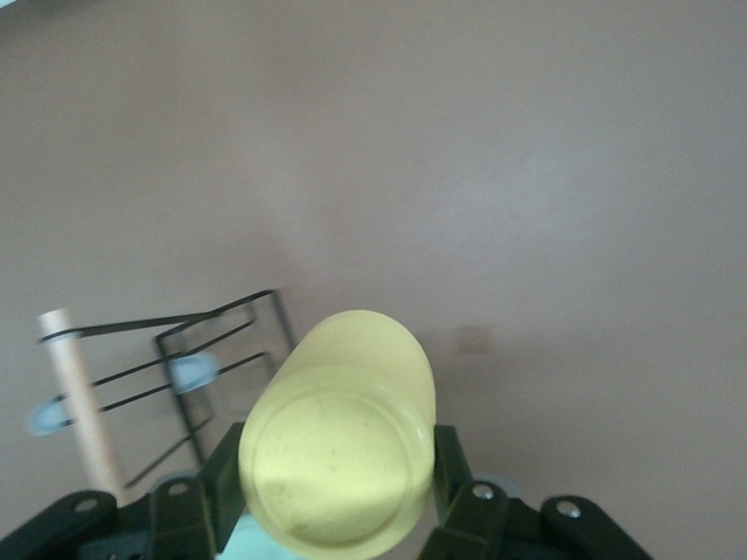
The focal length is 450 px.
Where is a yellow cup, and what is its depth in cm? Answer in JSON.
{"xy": [335, 448], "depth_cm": 12.3}
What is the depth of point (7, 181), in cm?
47.0
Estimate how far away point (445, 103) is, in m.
0.384
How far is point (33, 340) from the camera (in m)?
0.466
